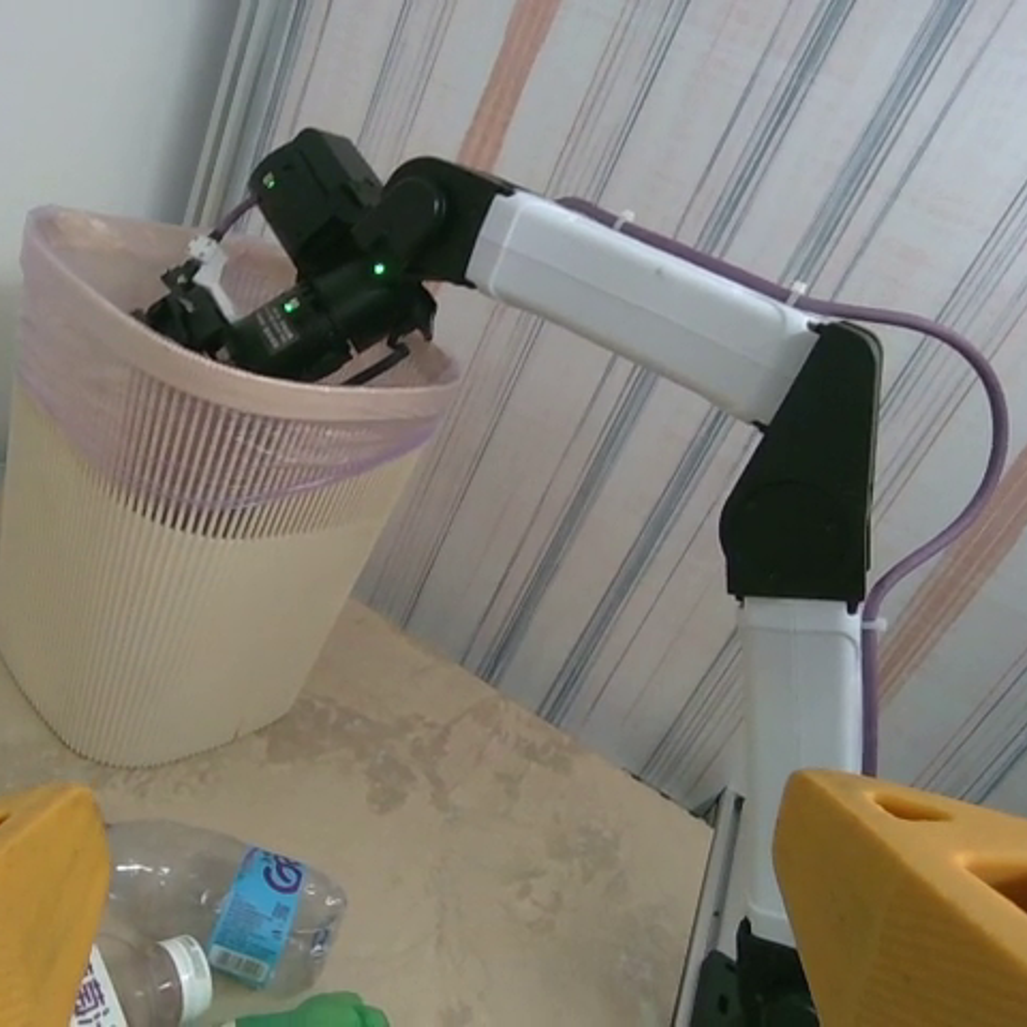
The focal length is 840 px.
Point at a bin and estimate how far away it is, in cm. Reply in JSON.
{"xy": [200, 503], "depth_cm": 45.2}
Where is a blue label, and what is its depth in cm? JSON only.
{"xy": [251, 931], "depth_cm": 43.8}
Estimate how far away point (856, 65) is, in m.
0.616
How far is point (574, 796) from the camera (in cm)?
70.1
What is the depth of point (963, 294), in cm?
62.2
